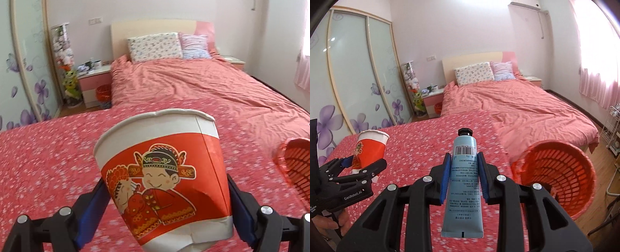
Is the point at (196, 78) nearer than 0.8 m to the camera or not? Yes or no?
Answer: no
Could you estimate how far the dented red-and-white paper cup near (165, 176) is from the camera, in m? Digits only.
Answer: 0.08
Please report the distance between the lens and the point at (256, 53). I need it in m. Digits only.
Answer: 2.51
Determine whether the point at (91, 55) is located at a distance greater than 4 m from the camera. Yes or no?
Answer: no
How far off is the point at (222, 74) from whoever took this picture, in m? Digits only.
Answer: 1.53
How far off is the point at (95, 108) from whoever took this picture, in m? Digits only.
Answer: 1.97
Relative to the camera, is the point at (41, 93) nearer than the point at (128, 240)? Yes or no?
Answer: no
Could you tell me how far apart the dented red-and-white paper cup near (165, 176) and the point at (222, 74) really are, in m? Digits only.
Answer: 1.68
